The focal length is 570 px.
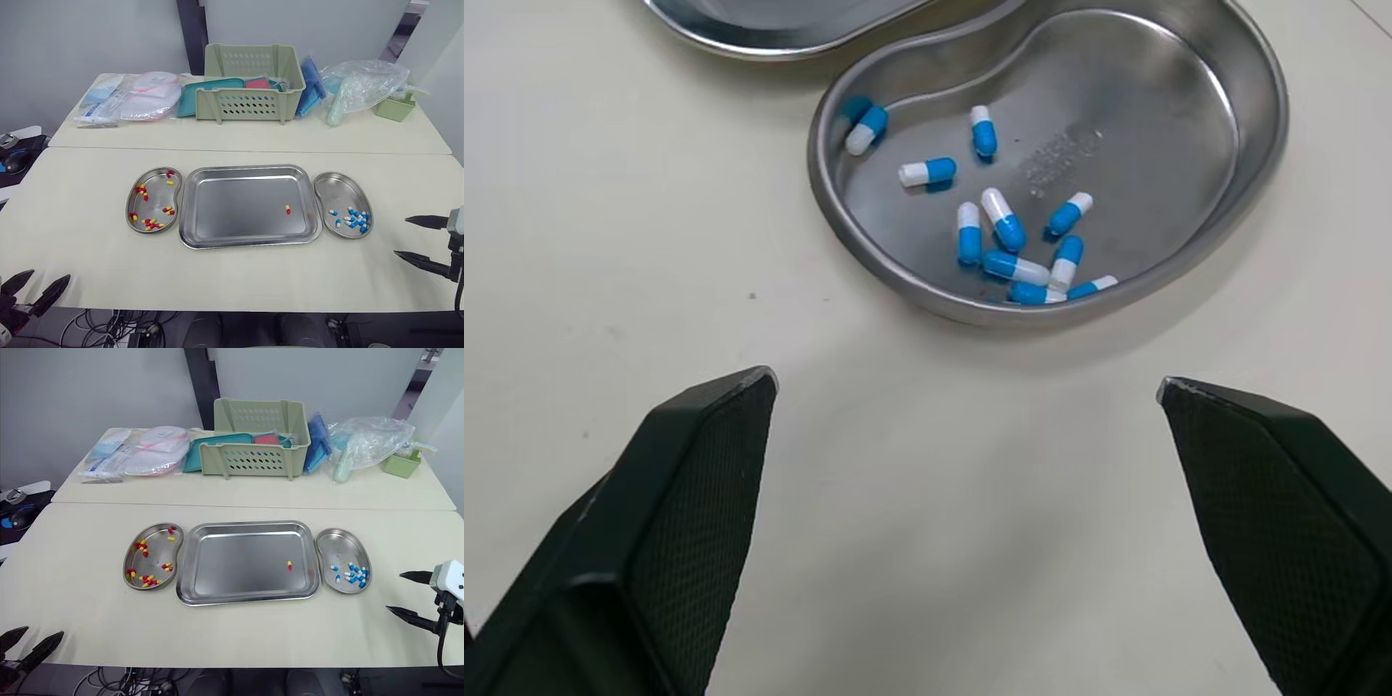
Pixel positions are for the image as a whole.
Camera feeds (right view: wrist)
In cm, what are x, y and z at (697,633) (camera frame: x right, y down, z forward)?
(-2.8, 3.4, 6.7)

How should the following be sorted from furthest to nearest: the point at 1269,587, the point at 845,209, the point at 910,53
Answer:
the point at 910,53 > the point at 845,209 > the point at 1269,587

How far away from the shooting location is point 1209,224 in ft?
0.60

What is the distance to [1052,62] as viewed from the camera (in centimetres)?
21.5

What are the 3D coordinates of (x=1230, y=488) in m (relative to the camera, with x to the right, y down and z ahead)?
(0.043, 0.020, 0.080)

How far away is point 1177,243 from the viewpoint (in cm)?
19.2

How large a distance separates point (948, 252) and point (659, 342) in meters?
0.09

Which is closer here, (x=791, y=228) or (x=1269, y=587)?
(x=1269, y=587)

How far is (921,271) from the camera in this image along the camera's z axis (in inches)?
7.12

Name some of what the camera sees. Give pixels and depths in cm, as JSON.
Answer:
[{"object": "steel kidney dish", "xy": [1160, 86], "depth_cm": 21.8}]

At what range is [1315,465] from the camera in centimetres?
6.5

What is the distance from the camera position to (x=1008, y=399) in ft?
0.56

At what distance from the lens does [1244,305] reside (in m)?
0.19

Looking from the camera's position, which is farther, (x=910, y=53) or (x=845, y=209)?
(x=910, y=53)

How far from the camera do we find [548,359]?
0.535 ft

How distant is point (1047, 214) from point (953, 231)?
3.4 cm

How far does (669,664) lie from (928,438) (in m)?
0.11

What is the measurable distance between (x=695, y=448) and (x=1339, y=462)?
76mm
